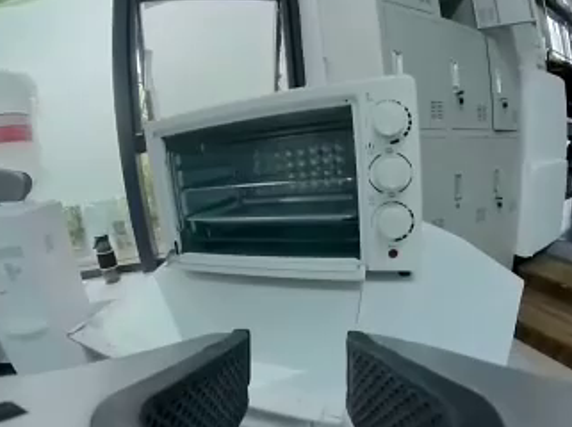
Operator: Does a 22 inches opening suffice to grasp the toaster oven at pixel (302, 182) across its width?
Robot: yes
